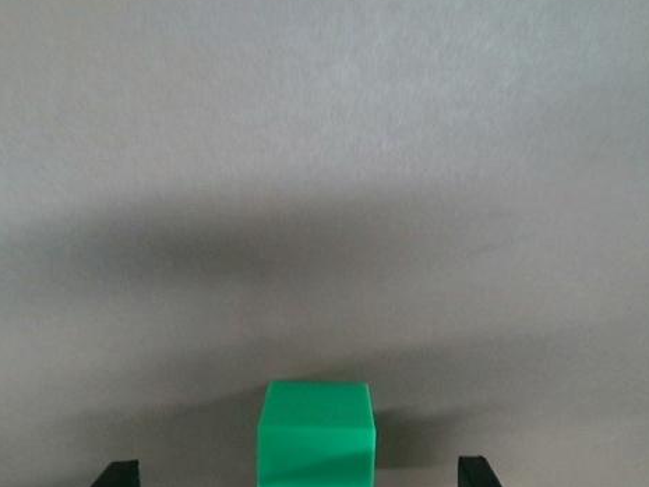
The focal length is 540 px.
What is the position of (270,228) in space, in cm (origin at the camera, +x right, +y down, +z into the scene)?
(-1.7, -0.5, 17.3)

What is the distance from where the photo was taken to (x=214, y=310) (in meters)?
0.178

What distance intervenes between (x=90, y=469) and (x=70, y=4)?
0.153 metres

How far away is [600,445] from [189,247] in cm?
15.8

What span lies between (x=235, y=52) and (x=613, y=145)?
4.71 inches

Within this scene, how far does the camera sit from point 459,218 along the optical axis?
0.172m

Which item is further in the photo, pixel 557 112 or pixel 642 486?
pixel 642 486

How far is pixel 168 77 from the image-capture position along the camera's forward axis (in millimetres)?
166

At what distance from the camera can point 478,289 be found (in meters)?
0.176

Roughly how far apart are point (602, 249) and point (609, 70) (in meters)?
0.055

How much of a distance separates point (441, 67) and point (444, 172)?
31mm

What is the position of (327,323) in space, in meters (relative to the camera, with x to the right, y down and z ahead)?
(0.001, 0.026, 0.178)

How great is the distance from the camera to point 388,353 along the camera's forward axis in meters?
0.180

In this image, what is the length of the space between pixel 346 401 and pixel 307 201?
6.4cm

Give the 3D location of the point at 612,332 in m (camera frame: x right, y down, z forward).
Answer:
(0.097, 0.030, 0.177)

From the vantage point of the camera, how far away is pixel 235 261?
6.90 inches

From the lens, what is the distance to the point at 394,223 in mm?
172

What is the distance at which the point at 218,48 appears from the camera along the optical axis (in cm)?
16.4

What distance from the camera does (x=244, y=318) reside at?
17.8 centimetres
